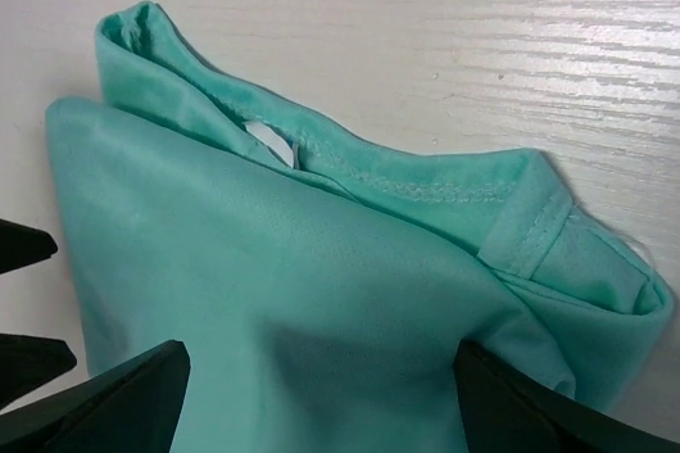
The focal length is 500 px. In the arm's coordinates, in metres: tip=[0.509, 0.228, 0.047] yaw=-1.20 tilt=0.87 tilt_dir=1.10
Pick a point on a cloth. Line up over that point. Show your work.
Cloth: at (321, 286)
Going straight down, the gripper lands at: (340, 344)
Offset right in the picture ≈ -0.006 m
Offset up in the picture ≈ 0.017 m
Picture right, in the arm's axes = (cos(yaw), sin(yaw)) = (cos(-1.20), sin(-1.20)) = (0.362, -0.932)
Picture up, in the arm's axes = (-sin(yaw), cos(yaw)) = (0.932, 0.362)
Move = offset right × picture right + offset up × picture up = -0.006 × (0.362, -0.932) + 0.017 × (0.932, 0.362) = (0.014, 0.012) m
Goal = tip + move = (0.509, 0.228) + (0.014, 0.012) = (0.523, 0.240) m
Length of the move = √(0.014² + 0.012²) = 0.018 m
Lined up before moving (within 0.02 m)? 0.018 < 0.02, so yes
